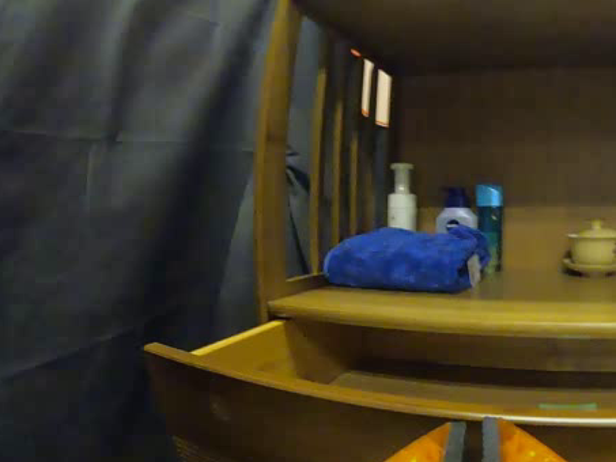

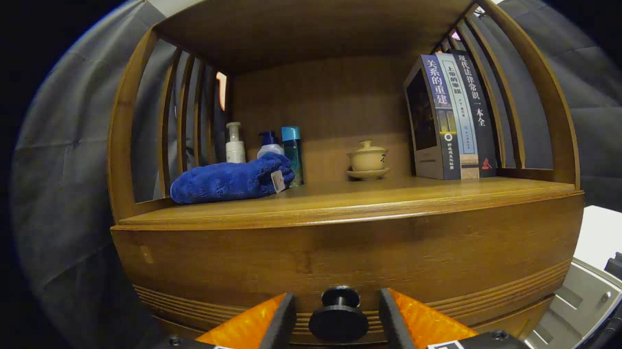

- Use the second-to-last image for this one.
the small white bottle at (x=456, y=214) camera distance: 64.7cm
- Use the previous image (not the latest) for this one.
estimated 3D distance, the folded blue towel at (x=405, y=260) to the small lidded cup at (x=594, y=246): 26.9cm
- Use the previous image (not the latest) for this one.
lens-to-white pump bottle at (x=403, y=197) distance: 70.6cm
